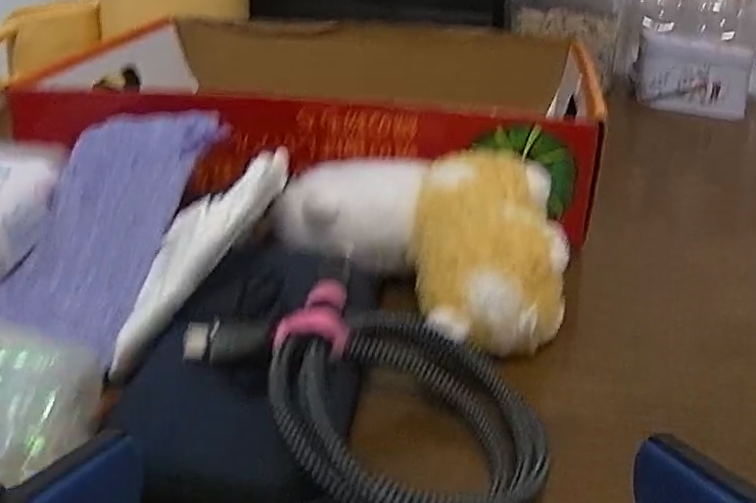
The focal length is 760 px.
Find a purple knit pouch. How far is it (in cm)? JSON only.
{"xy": [119, 193], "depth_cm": 33.2}
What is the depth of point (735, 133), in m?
0.61
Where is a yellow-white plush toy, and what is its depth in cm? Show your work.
Position in the image: (487, 248)
Endpoints: (411, 245), (568, 259)
Size in the image = sqrt((568 - 411)^2 + (259 - 245)^2) = 158 px
Actual size: about 6.2 cm
Distance = focal length * actual size / size in the image = 760 * 6.2 / 158 = 29.8 cm
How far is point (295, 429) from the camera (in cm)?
20.6
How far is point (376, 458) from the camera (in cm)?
24.6
